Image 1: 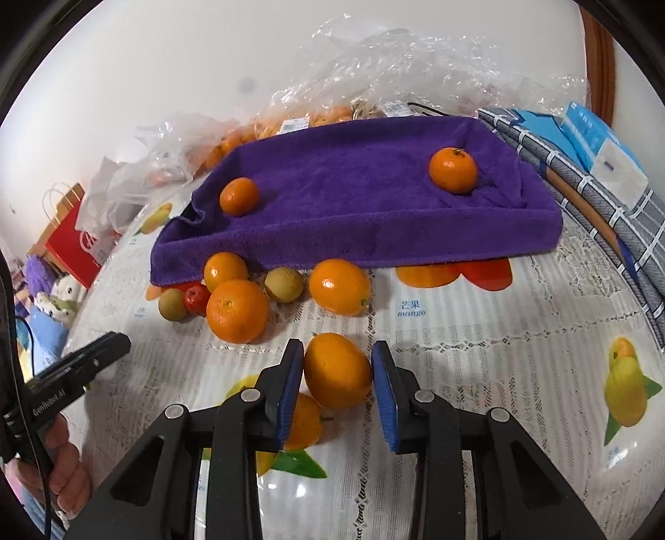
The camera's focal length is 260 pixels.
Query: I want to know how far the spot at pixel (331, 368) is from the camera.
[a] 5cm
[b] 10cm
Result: b
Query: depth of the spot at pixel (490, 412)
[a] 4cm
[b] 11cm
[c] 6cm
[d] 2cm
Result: c
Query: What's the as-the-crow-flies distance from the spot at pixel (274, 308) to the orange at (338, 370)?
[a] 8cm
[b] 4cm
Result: a
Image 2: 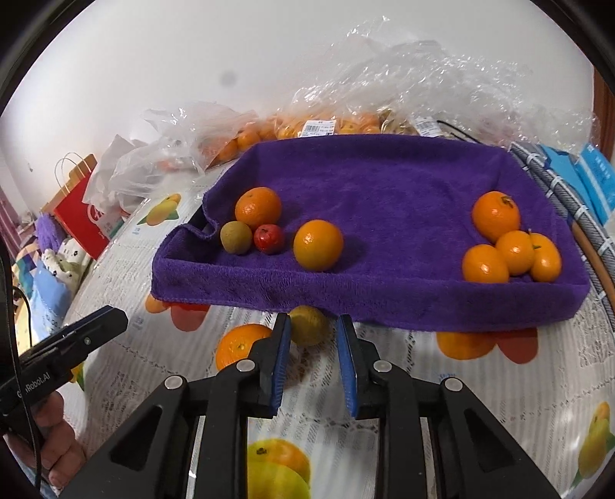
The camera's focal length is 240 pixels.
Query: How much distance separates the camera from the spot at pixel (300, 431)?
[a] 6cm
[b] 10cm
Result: b
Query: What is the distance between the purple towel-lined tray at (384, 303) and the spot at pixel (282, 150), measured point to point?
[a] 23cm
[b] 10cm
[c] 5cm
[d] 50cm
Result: a
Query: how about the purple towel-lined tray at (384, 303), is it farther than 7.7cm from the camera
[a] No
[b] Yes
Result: b
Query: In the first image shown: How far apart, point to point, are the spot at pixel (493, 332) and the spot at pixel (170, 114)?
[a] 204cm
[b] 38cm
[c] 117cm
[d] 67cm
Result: d
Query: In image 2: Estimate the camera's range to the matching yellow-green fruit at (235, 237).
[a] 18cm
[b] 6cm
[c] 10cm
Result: a
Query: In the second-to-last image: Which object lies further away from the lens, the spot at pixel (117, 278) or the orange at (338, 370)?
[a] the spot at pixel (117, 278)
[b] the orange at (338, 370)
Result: a
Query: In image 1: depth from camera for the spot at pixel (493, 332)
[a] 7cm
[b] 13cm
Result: b
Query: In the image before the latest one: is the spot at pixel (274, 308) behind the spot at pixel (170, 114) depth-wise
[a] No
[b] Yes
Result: a
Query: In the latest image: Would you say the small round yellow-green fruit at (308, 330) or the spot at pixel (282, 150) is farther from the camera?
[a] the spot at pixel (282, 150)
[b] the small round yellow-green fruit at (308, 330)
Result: a
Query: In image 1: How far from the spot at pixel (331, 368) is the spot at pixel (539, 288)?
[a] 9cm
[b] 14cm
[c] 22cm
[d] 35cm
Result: b
